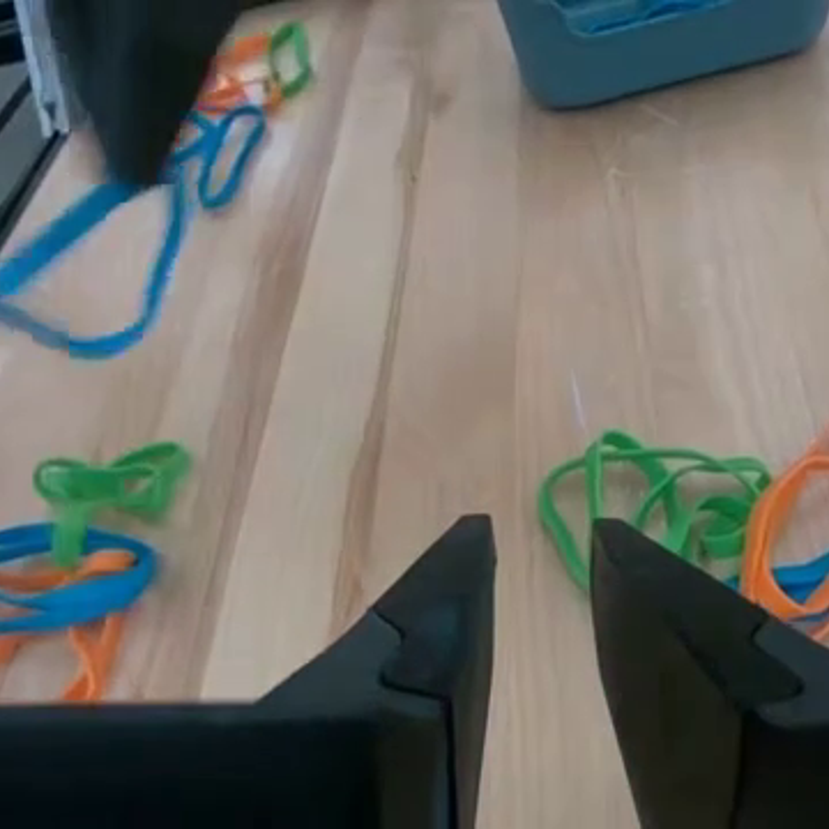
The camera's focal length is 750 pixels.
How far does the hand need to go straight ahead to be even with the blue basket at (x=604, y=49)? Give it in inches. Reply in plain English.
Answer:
About 9.9 in along the axis.
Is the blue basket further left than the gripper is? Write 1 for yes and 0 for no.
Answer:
0
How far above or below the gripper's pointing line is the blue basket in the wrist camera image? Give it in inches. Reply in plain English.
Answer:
3.6 in up in the tool frame.
